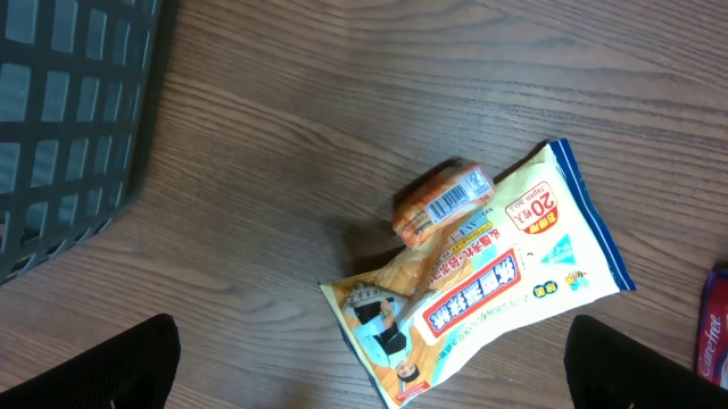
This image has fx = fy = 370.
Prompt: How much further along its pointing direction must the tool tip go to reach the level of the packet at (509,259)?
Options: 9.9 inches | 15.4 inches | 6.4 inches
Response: 6.4 inches

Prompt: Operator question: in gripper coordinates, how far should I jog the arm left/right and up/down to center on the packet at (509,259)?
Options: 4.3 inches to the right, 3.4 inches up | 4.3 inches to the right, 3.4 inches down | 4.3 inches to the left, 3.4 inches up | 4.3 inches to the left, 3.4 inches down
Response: 4.3 inches to the right, 3.4 inches down

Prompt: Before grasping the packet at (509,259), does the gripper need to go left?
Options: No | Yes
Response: No

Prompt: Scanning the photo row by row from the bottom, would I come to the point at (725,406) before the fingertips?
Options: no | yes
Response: yes

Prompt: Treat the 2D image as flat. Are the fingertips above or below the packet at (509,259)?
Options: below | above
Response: below

